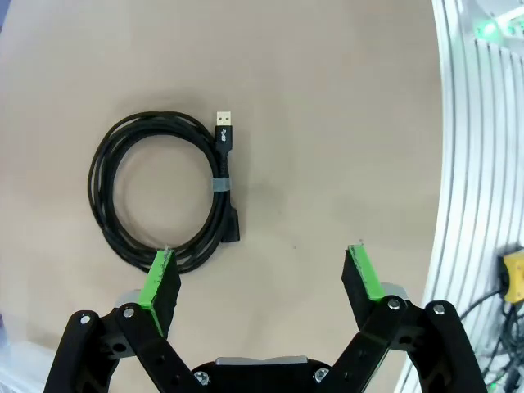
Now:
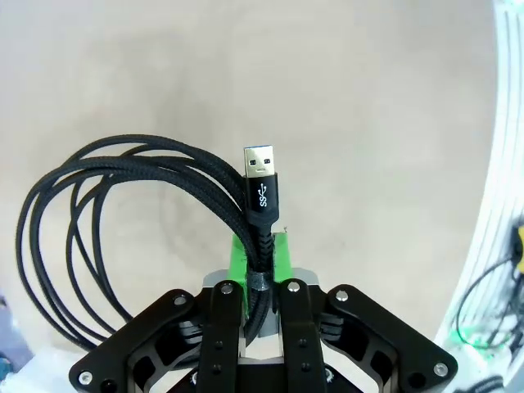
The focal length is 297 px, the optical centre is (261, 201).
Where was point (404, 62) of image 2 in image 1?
[343, 79]
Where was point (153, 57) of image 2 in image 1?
[138, 80]
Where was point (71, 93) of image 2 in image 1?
[74, 105]
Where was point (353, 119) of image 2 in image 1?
[296, 129]
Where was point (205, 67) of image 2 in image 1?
[176, 88]
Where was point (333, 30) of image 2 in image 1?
[280, 56]
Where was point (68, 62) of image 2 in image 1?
[74, 80]
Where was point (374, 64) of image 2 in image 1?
[315, 82]
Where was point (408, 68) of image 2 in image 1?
[348, 84]
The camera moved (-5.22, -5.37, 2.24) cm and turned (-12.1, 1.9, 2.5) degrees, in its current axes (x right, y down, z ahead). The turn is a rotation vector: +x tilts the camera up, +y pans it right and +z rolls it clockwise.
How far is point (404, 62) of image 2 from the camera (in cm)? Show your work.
Match in image 1: (343, 79)
Lens distortion: too large to triangulate
Depth ≈ 19.8 cm
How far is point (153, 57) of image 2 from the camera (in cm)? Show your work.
Match in image 1: (138, 80)
Lens distortion: too large to triangulate
Depth ≈ 20.2 cm
